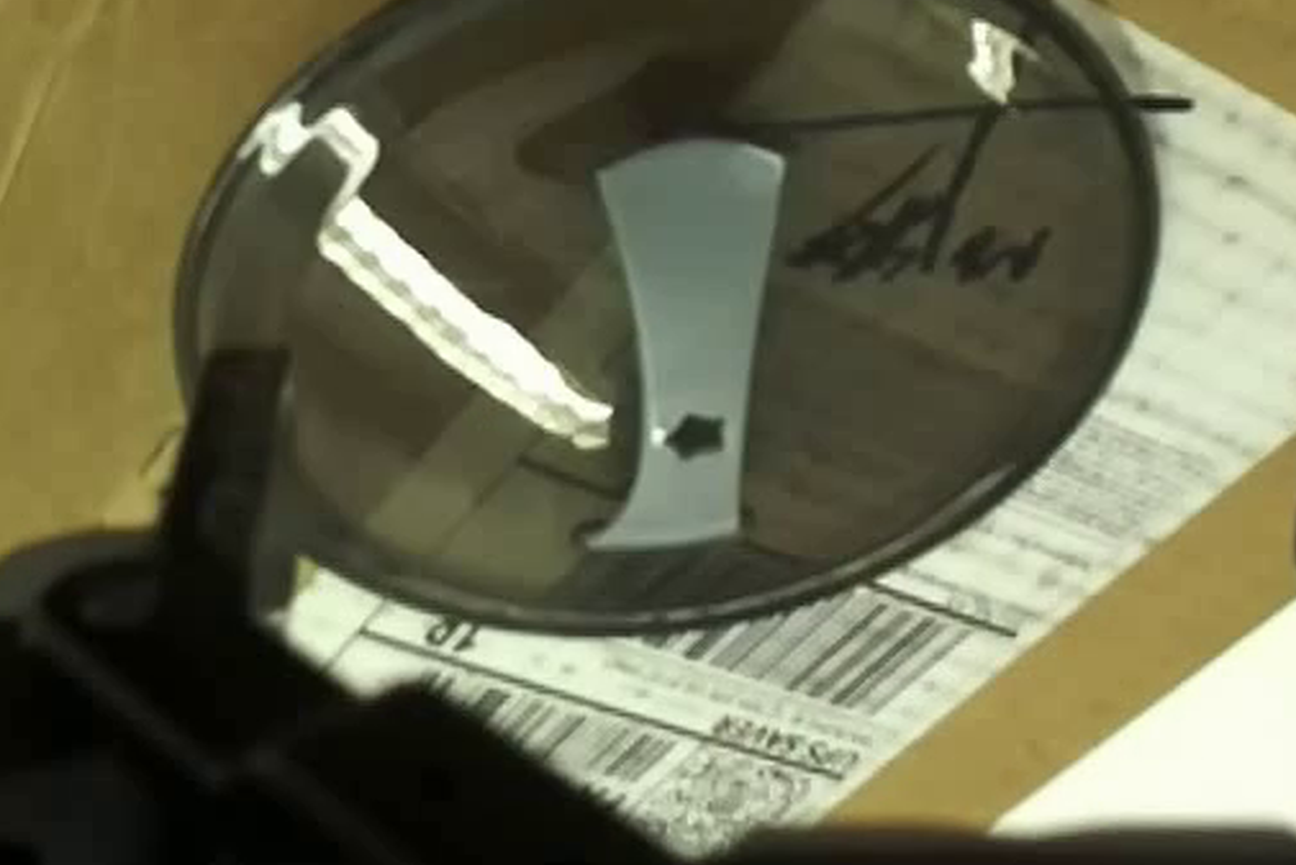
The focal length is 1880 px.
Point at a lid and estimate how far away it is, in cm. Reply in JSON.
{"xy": [678, 224], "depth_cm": 20.9}
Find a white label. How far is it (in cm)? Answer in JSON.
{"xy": [722, 725], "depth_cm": 27.4}
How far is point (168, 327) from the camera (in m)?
0.228
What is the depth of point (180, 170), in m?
0.224
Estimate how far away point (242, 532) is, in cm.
12.8
